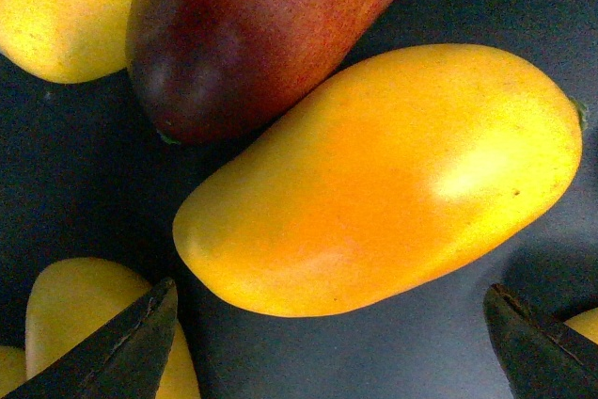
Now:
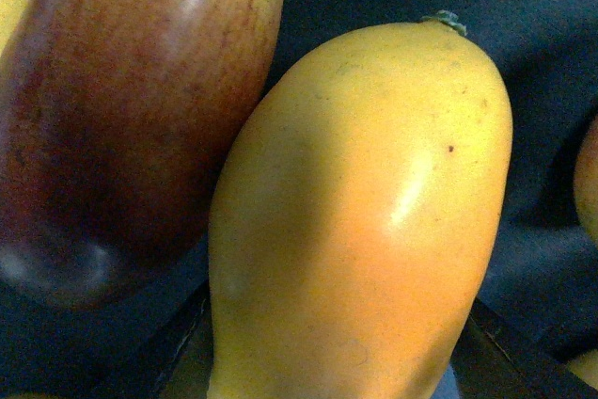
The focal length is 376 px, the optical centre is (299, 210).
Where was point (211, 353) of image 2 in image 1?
on the gripper
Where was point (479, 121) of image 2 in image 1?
moved
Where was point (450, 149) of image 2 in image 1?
moved
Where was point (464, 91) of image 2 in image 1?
moved
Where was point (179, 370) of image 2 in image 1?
on the gripper
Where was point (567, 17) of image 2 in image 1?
out of view
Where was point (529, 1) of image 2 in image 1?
out of view
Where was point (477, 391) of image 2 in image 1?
on the gripper
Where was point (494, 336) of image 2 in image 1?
on the gripper
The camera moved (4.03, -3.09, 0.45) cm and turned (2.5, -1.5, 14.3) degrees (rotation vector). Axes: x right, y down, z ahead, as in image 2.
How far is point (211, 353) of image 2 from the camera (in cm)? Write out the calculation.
Same point in image 1: it moves with the camera, so can't triangulate
Depth ≈ 8.4 cm
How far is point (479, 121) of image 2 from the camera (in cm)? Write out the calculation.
Same point in image 1: it moved, so can't triangulate
Depth ≈ 6.5 cm
